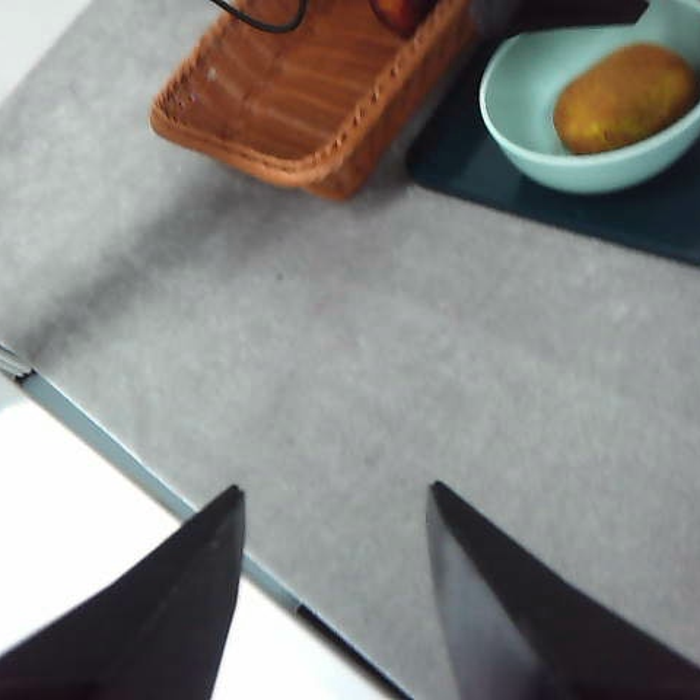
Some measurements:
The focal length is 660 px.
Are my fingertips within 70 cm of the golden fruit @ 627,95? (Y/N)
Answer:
Y
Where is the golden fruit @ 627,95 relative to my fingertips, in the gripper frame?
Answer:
right: 15.1 cm; up: 7.0 cm; forward: 25.8 cm
